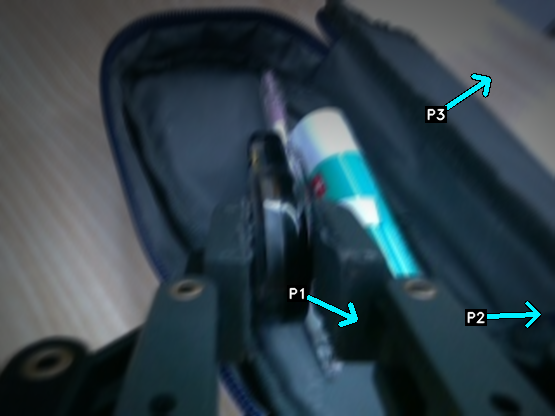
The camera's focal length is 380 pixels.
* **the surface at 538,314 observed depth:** 5.0 inches.
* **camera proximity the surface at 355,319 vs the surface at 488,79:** The surface at 355,319.
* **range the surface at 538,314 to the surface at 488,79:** 8.2 inches.
